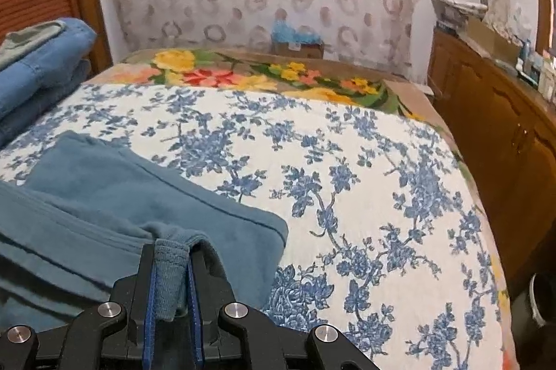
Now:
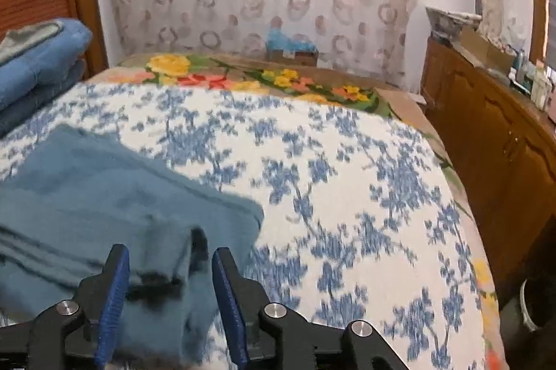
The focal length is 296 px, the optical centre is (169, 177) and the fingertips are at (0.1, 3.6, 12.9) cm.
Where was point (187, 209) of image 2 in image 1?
[207, 225]
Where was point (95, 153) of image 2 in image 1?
[104, 162]
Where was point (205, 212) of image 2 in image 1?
[226, 228]
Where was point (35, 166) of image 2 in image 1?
[41, 178]
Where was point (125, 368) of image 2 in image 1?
out of view
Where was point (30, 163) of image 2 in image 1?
[36, 175]
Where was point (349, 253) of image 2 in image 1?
[375, 269]
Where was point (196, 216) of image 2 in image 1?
[218, 233]
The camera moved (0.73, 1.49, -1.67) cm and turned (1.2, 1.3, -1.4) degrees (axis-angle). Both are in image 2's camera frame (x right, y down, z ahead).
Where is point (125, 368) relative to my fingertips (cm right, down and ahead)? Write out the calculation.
Same point in image 1: out of view, so can't triangulate
Estimated depth: about 13.6 cm
Right of the camera: about -2.4 cm
Down from the camera: about 10.5 cm
From the fingertips = (right, down, depth) - fingertips = (-2.4, 10.5, 13.6) - (0.1, 3.6, 12.9) = (-2.5, 6.9, 0.7) cm
Is that point where the fingertips would close? no
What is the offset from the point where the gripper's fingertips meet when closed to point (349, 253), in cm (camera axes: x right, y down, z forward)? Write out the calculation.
Same point in image 1: (375, 269)
Lens distortion: too large to triangulate
Estimated depth: about 17.5 cm
Right of the camera: about 12.7 cm
Down from the camera: about 5.4 cm
From the fingertips = (right, down, depth) - fingertips = (12.7, 5.4, 17.5) - (0.1, 3.6, 12.9) = (12.6, 1.8, 4.6) cm
Is that point where the fingertips would close? no
